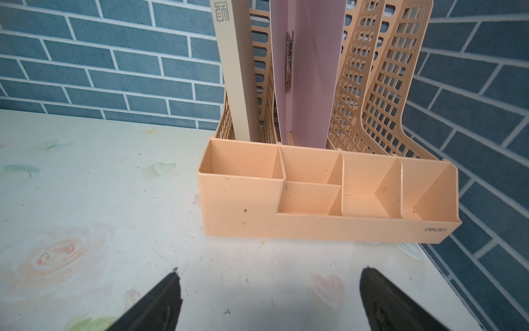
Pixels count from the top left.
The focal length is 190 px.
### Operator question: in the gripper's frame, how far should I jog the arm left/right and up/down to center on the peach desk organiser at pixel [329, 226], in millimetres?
77 mm right, then 74 mm down

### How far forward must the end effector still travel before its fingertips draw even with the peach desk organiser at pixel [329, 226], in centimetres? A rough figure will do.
Approximately 12 cm

